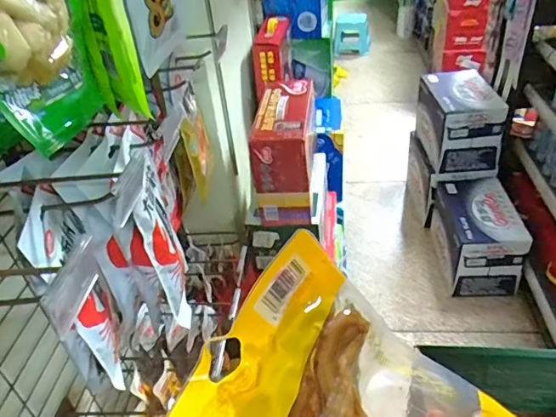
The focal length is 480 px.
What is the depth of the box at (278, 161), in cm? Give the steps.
Edge pixels: (282, 83), (282, 225)
True size ≈ 31.0 cm
Size in pixels = 225 - 83 = 142 px
Depth = focal length × true size / size in pixels = 480 × 31.0 / 142 = 104.8 cm
